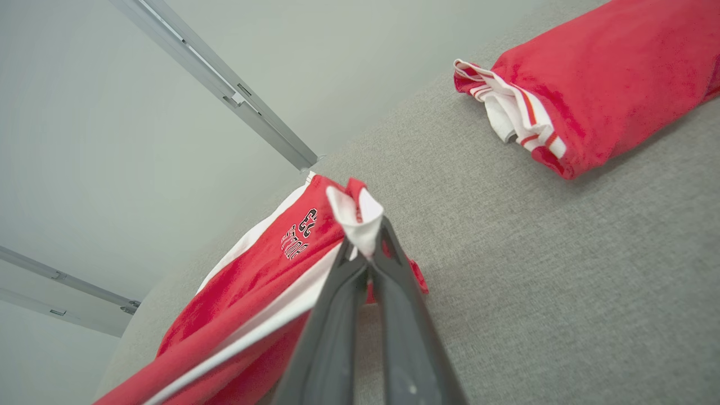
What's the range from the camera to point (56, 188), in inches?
29.8 in.

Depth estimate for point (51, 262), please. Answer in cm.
94.9 cm.

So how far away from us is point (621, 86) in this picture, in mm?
165 mm.

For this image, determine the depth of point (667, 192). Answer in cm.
14.5 cm.

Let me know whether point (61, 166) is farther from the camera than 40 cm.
Yes.

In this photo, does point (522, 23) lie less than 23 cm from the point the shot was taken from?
No.

